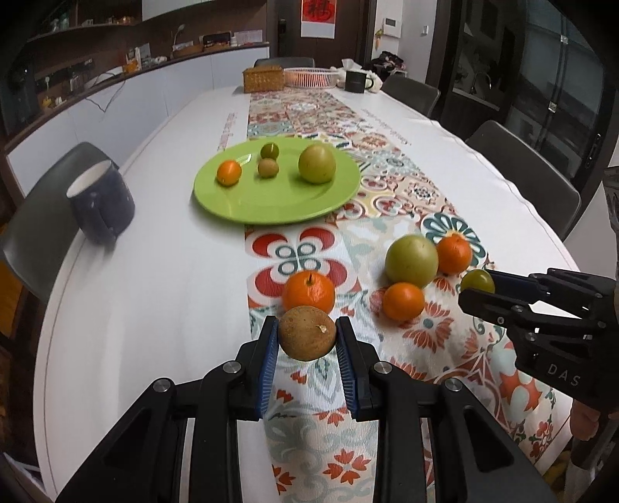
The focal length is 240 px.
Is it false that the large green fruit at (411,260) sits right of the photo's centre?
No.
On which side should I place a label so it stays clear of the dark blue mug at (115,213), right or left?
Right.
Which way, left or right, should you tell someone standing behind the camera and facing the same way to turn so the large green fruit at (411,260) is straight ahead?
Right.
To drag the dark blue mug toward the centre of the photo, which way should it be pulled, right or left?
Right.
